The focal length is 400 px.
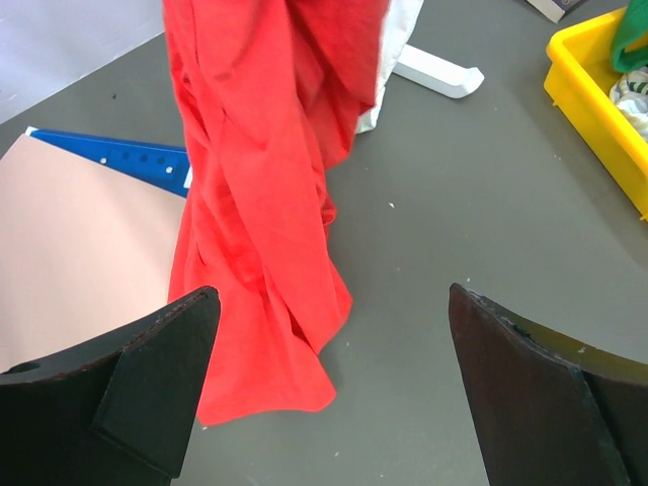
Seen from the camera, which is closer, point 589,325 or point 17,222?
point 589,325

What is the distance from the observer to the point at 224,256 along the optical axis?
0.309m

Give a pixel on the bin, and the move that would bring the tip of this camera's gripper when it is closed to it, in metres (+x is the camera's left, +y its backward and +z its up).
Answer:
(582, 89), offset (-0.242, -0.225, 0.167)

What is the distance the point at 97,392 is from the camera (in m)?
0.074

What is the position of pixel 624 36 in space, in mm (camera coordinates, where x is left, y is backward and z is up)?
(-298, -395, 209)

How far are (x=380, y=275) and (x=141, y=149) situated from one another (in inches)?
12.28

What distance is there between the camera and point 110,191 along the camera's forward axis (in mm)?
414

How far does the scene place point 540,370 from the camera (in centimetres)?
8.2

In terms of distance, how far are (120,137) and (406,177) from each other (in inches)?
13.69

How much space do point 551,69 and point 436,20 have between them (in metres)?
0.164

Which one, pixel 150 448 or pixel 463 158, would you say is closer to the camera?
pixel 150 448

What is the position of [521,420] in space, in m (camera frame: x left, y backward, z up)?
(-0.045, -0.091, -0.041)

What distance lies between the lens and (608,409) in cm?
6.2

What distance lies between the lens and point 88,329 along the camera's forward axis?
376mm

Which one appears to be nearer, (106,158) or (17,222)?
(17,222)

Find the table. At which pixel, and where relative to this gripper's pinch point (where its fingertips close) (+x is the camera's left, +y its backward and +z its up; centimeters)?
(477, 201), offset (-15.1, -25.6, 6.2)

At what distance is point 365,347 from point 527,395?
0.282 m

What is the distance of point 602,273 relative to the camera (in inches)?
14.42

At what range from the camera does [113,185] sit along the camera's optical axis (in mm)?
416
